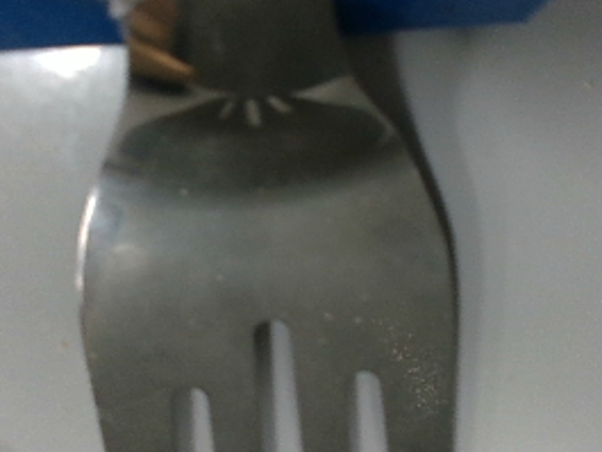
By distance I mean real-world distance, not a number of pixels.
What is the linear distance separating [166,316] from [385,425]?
30 millimetres

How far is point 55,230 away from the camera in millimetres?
80

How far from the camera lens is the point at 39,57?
74 mm

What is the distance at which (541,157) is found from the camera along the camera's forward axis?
3.11 inches

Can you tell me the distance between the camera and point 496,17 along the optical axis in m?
0.058

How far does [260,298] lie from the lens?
78mm

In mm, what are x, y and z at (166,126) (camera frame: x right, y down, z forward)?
(-13, -10, 70)

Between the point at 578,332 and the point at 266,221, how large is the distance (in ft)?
0.139

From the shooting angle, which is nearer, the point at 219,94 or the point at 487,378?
the point at 219,94

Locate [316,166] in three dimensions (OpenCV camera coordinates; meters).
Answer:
(0.002, -0.006, 0.072)

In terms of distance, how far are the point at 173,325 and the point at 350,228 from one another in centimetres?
2.3

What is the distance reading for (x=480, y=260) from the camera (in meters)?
0.083

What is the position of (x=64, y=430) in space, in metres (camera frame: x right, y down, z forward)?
(-0.029, 0.025, 0.088)

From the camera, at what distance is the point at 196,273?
3.01 inches

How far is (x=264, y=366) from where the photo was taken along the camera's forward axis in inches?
3.28

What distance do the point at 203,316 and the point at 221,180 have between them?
1.6cm

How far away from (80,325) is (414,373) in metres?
0.039

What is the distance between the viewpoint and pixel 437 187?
0.261 feet

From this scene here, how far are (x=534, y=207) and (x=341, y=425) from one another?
0.035 meters
